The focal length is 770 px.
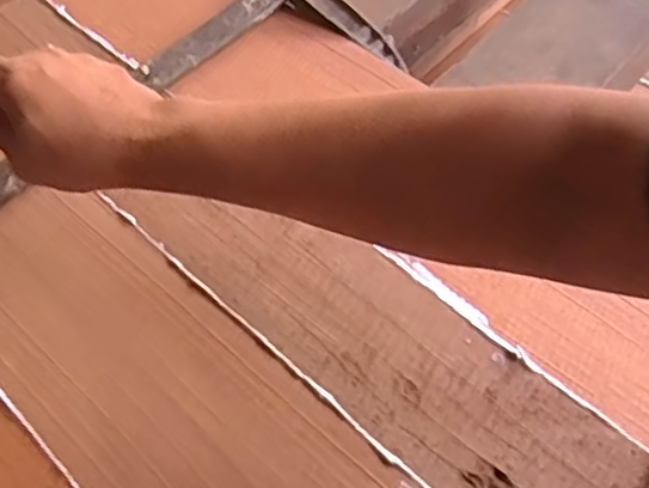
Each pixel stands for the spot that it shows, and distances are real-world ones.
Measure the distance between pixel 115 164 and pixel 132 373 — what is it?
139 millimetres

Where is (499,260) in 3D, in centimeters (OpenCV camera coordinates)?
(8.9, 0.8, 38.7)

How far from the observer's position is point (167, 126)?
434 millimetres

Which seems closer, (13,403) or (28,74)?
(28,74)

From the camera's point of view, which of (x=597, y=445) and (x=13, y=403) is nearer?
(x=597, y=445)

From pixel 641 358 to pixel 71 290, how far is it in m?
0.378

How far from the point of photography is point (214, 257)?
0.543 meters

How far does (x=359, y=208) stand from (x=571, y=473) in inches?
7.46

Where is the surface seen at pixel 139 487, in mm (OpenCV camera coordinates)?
(-105, 138, 458)

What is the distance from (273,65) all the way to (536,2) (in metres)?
0.257

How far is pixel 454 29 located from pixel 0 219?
0.483 meters

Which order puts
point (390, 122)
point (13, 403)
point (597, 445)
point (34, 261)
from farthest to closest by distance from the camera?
point (34, 261) > point (13, 403) > point (597, 445) > point (390, 122)

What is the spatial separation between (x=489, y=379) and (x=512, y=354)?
0.022 meters

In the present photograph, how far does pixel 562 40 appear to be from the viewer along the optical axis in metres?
0.659

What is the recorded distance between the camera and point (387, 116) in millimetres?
376

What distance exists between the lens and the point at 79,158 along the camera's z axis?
0.448 m

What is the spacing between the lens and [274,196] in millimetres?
422

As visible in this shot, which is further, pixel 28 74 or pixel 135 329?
pixel 135 329

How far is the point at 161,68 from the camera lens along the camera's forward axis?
0.640 metres

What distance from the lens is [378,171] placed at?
0.389 m

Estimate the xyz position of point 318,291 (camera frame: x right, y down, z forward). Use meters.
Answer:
(-0.003, 0.031, 0.517)

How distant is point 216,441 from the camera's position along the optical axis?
46.6cm

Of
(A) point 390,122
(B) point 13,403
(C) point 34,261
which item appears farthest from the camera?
(C) point 34,261
